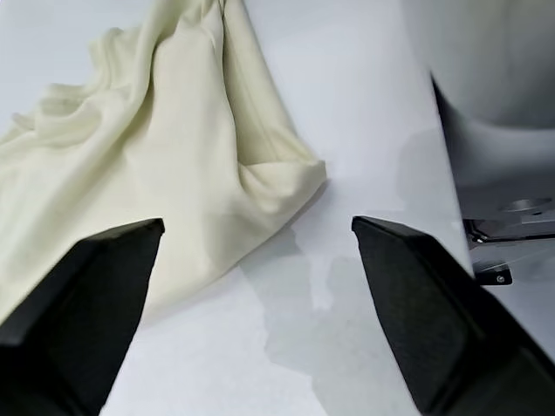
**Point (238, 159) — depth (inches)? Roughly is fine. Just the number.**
6

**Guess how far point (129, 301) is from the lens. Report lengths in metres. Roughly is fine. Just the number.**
0.08

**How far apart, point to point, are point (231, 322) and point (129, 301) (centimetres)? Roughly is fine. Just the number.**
8

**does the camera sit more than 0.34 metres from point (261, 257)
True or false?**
False

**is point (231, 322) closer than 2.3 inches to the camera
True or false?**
False

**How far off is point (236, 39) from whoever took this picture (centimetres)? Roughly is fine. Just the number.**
19

